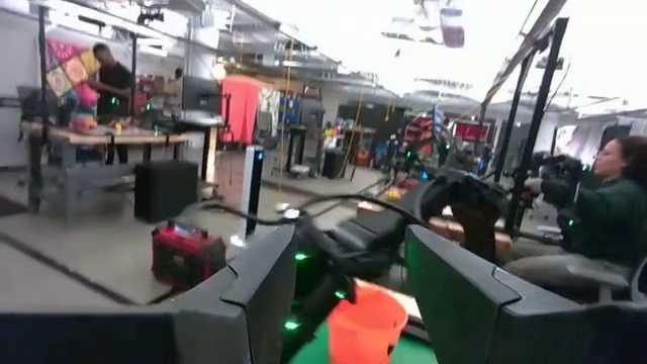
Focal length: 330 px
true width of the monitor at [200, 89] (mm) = 465
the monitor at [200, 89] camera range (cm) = 377
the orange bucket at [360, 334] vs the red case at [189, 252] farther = red case
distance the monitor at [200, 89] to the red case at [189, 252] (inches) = 92
